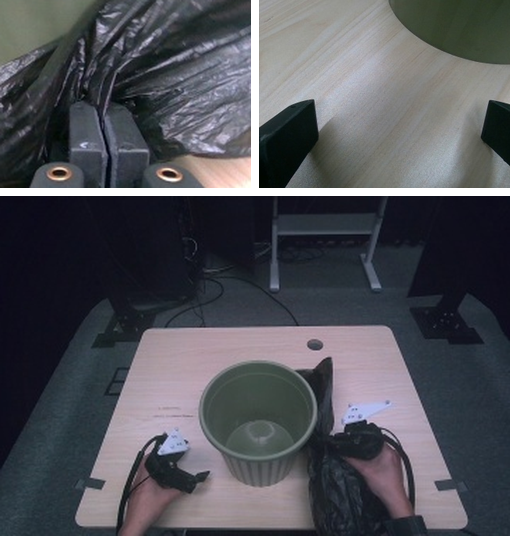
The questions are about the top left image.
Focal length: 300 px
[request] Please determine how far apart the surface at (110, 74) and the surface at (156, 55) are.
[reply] 19 mm.
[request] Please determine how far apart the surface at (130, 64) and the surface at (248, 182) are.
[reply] 93 mm.
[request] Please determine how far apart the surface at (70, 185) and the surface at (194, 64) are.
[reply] 67 mm.
